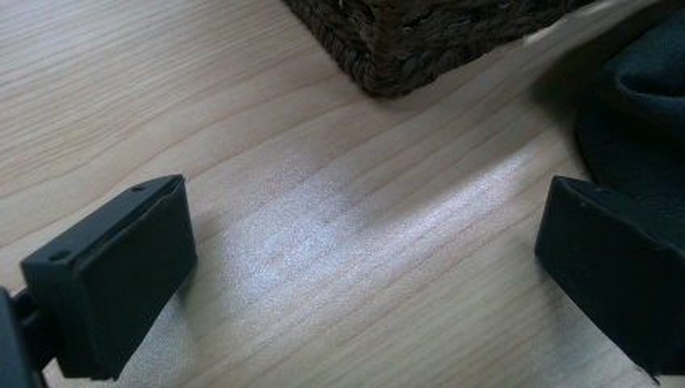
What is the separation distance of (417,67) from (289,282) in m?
0.071

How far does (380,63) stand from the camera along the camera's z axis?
9.9cm

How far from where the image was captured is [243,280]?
0.096m

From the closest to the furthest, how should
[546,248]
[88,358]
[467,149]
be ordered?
[88,358] → [546,248] → [467,149]

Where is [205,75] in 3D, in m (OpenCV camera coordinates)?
(-0.047, -0.041, 0.120)

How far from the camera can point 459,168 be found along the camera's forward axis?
0.358ft

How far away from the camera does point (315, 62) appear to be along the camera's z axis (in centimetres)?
12.3

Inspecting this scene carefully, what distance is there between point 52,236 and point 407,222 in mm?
102

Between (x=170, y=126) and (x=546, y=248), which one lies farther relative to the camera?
(x=170, y=126)

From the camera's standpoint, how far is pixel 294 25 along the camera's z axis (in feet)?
0.425

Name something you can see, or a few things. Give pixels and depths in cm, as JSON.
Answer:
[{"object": "basket", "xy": [404, 41], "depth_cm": 9.3}, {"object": "cloth", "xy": [638, 122], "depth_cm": 9.1}]

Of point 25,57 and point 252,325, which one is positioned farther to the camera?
point 25,57

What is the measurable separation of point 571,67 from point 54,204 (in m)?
0.175

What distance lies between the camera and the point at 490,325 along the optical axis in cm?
9.3

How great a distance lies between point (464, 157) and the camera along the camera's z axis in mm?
110

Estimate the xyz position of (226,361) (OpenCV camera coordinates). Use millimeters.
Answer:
(-30, 43, 89)

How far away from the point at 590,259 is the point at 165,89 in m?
0.130

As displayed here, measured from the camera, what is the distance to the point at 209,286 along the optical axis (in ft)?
0.313
